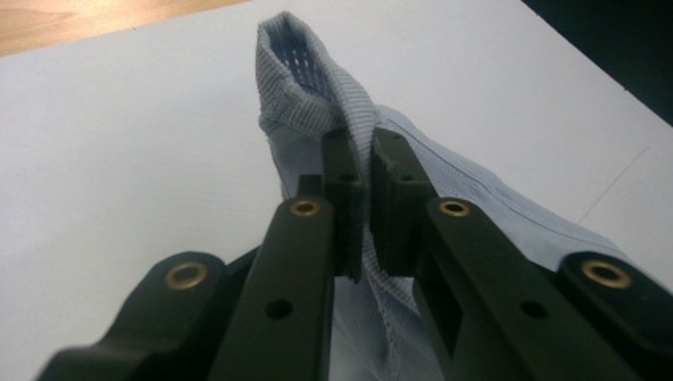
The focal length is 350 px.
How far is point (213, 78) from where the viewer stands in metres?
0.237

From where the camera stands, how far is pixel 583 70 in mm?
353

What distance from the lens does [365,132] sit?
11.1 cm

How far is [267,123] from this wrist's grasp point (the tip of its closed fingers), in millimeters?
42

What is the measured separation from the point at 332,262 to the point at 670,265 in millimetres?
317

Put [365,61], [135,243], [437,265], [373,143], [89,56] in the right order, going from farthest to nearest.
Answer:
[365,61] → [89,56] → [135,243] → [373,143] → [437,265]

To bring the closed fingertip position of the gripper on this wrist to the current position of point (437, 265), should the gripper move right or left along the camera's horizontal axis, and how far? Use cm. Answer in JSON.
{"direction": "right", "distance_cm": 1.8}

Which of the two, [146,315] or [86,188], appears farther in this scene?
[86,188]

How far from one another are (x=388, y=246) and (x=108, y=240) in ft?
0.510

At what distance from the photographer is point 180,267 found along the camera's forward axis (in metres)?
0.065

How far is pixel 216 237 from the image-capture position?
0.188 m

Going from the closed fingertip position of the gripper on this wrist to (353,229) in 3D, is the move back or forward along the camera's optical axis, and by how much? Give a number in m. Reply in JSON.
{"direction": "back", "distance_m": 0.020}

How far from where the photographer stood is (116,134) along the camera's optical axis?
202 mm

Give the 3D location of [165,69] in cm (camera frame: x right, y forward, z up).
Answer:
(-11.5, 23.1, 8.2)

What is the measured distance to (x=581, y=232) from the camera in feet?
0.823

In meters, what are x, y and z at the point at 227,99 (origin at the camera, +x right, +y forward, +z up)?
(-0.073, 0.232, 0.062)

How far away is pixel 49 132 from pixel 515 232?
0.293 meters

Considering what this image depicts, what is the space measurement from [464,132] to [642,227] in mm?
159

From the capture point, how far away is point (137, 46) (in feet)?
0.769

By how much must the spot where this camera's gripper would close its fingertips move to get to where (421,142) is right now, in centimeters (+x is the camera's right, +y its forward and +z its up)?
(5.7, 14.3, 3.1)

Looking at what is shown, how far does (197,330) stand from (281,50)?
0.318 ft

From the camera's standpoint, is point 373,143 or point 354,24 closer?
point 373,143

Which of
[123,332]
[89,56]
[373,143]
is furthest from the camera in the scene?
[89,56]

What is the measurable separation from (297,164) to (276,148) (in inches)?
0.40

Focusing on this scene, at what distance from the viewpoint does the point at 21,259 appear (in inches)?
6.34

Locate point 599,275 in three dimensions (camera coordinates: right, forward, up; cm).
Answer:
(4.8, 6.3, -1.6)

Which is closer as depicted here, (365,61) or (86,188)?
(86,188)
